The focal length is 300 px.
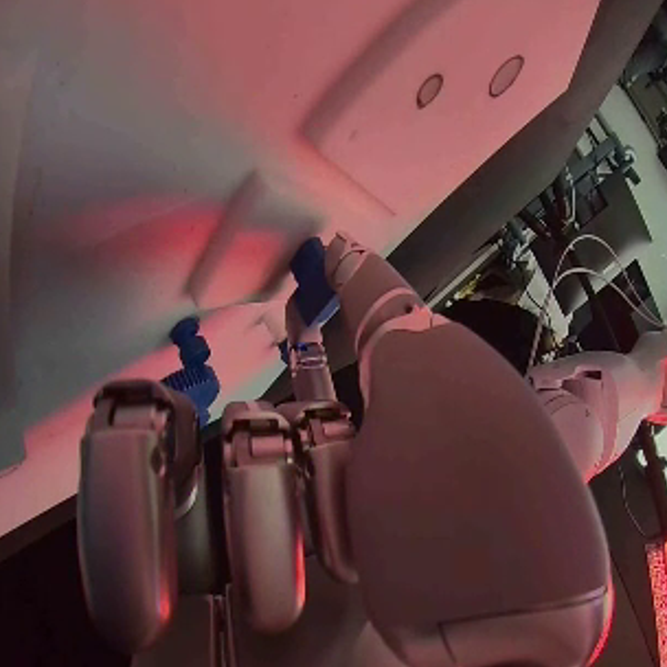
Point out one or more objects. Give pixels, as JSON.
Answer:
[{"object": "board", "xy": [75, 134]}]

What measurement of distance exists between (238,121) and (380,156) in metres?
0.060

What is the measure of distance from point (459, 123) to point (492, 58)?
3.4 cm

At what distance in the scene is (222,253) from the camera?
10.0cm

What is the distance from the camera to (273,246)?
117 mm

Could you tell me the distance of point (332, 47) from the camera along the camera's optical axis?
2.68 inches

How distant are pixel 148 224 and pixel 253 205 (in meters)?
0.033

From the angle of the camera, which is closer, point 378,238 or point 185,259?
point 185,259

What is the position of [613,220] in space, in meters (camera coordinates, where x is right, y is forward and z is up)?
(1.231, 0.922, 0.457)

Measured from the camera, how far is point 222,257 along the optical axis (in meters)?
0.102

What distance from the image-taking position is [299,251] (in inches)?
5.16

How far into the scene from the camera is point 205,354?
12.7 centimetres

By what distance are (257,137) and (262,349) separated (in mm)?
154

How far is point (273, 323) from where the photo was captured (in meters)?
0.180

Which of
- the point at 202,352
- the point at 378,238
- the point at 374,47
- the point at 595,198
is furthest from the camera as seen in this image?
the point at 595,198

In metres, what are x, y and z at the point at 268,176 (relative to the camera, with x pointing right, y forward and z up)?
(-0.022, 0.092, 0.041)

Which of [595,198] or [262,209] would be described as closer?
[262,209]

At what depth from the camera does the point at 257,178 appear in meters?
0.090
